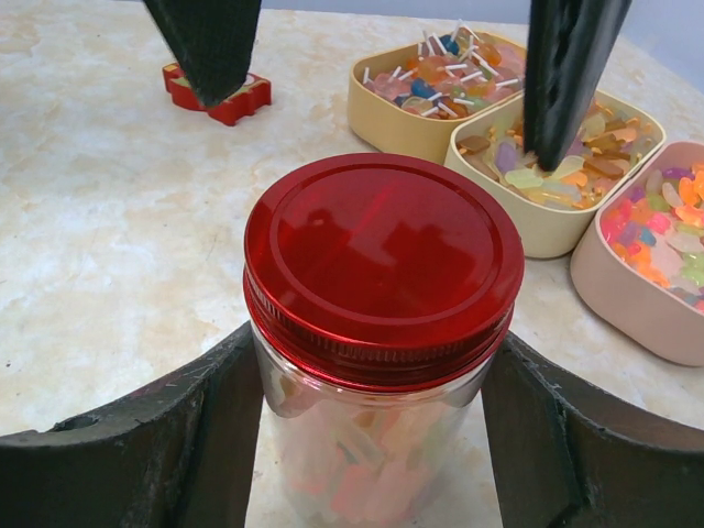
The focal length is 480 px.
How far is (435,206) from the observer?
0.111 m

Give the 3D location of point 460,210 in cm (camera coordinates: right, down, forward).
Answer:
(2.6, -1.3, 11.1)

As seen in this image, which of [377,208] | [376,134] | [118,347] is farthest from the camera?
[376,134]

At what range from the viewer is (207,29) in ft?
0.327

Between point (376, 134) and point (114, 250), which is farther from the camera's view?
point (376, 134)

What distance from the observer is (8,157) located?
30.1 cm

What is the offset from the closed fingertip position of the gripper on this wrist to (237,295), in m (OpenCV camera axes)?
(-0.066, -0.006, 0.098)

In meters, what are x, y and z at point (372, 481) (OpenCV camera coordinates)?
(0.006, 0.058, 0.127)

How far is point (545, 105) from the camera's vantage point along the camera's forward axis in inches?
2.32

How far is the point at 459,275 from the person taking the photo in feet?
0.318

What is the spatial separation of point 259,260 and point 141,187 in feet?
0.757

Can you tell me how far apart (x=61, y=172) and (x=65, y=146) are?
0.026 m

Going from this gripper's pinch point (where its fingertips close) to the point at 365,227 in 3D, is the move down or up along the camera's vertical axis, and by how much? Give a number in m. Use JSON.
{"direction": "up", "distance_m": 0.030}

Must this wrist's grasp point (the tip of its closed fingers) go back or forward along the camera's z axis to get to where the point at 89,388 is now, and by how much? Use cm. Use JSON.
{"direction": "forward", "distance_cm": 5.7}

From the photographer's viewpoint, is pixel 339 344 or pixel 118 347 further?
pixel 118 347

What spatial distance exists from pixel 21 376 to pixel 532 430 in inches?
8.17

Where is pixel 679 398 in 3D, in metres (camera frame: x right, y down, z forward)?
(0.167, 0.069, 0.228)

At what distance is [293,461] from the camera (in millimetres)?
139

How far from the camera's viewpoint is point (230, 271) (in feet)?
0.844

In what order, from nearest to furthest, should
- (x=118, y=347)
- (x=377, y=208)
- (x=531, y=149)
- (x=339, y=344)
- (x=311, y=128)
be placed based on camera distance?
(x=531, y=149)
(x=339, y=344)
(x=377, y=208)
(x=118, y=347)
(x=311, y=128)

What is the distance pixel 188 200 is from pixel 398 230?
0.217 m

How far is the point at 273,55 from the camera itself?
438 mm

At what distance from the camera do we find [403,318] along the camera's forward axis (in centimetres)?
8.9

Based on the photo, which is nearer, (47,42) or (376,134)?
(376,134)

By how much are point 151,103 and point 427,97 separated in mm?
203

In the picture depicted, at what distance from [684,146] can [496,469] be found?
32.4 cm

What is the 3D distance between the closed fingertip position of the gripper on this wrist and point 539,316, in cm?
14.5
